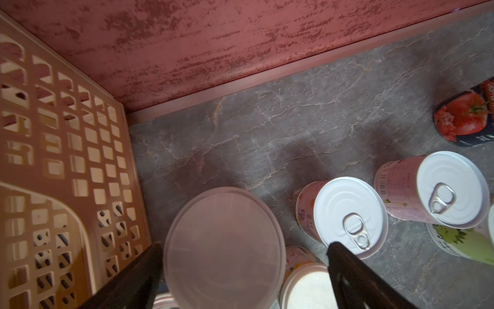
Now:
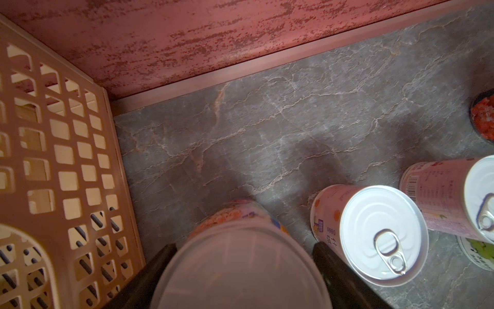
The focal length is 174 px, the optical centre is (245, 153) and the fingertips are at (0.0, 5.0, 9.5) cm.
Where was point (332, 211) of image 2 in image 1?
[310, 200]
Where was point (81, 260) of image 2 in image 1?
[105, 238]
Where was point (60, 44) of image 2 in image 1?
[92, 70]
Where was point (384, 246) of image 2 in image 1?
[351, 227]
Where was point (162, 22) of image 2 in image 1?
[171, 51]
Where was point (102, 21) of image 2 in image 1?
[125, 53]
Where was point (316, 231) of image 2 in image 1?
[300, 221]
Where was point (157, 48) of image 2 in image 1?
[166, 70]
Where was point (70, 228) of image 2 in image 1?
[98, 211]
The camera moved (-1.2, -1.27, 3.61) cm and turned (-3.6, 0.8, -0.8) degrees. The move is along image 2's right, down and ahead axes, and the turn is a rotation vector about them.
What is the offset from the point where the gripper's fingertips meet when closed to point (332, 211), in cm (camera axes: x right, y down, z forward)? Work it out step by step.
In image 1: (310, 200)
Lens distortion: small
Corrected for the turn = (310, 200) rotated by (3.6, -0.8, 0.8) degrees = (306, 189)
Disparity in x = 306 - 332 = -26 px
Pixels from centre = 306 - 245 = 61 px
Depth = (focal length × move right - pixels from centre × move ahead) / disparity = (174 × (-1.2) - 61 × 3.61) / (-26) = (-208.8 - 220.21) / (-26) = -429.01 / (-26) = 16.5 cm
Right of the camera ≈ 8.3 cm
Down from the camera ≈ 5.2 cm
From the fingertips = (right, down, depth) - fingertips = (8.3, 5.2, 16.5) - (0.0, 5.0, 9.5) = (8.3, 0.2, 7.0) cm
Would the fingertips close on that exact spot? no
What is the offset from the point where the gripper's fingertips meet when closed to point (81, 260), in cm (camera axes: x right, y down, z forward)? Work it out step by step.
In image 1: (105, 238)
Lens distortion: small
Corrected for the turn = (105, 238) rotated by (3.6, -0.8, 0.8) degrees = (104, 224)
Disparity in y = 224 - 260 = -36 px
Pixels from centre = 224 - 153 = 71 px
Depth = (focal length × move down - pixels from centre × move ahead) / disparity = (174 × (-1.27) - 71 × 3.61) / (-36) = (-220.98 - 256.31) / (-36) = -477.29 / (-36) = 13.3 cm
Right of the camera ≈ -12.6 cm
Down from the camera ≈ 7.8 cm
From the fingertips = (right, down, depth) - fingertips = (-12.6, 7.8, 13.3) - (0.0, 5.0, 9.5) = (-12.6, 2.8, 3.8) cm
Would the fingertips close on that exact spot? no
